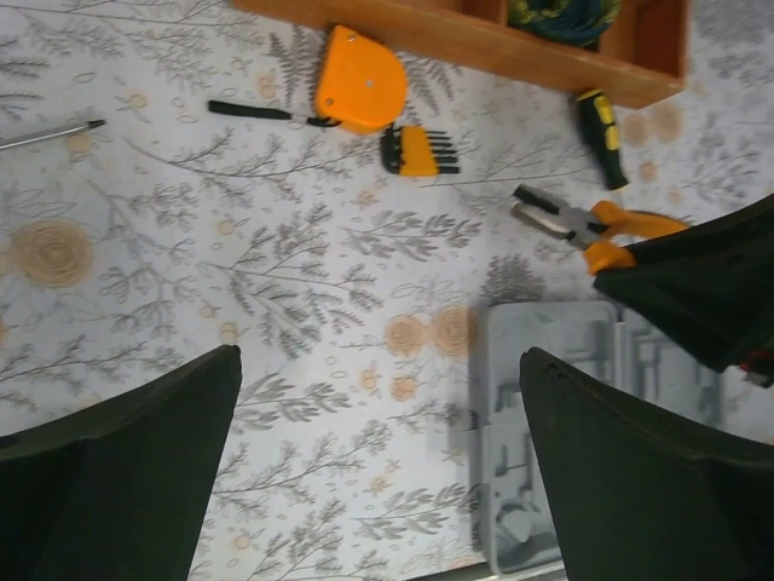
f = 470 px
Question: If the column index for the black-and-yellow screwdriver at (600, 133) were accidentally copied from the orange tape measure at (359, 82), would it be too small or too large, with columns numbered left to right?
Options: too large | too small
Answer: too small

Question: Judged from the camera's view, is the sentence 'the black-and-yellow screwdriver at (600, 133) is not on the gripper's left' true or false?
Options: false | true
Answer: true

Question: Suppose a grasp at the current spot misses the thin metal rod at (50, 133). Seen from the camera, which side of the thin metal rod at (50, 133) did the empty grasp land on, right or left?
Options: left | right
Answer: right

Question: Which side edge of the frame is the case at (510, 436) farthest from: right or left?
Options: left | right
Answer: left

Question: If you flipped this picture across its horizontal axis, on which side of the thin metal rod at (50, 133) would the orange tape measure at (359, 82) be: left or right?
Options: left | right
Answer: right

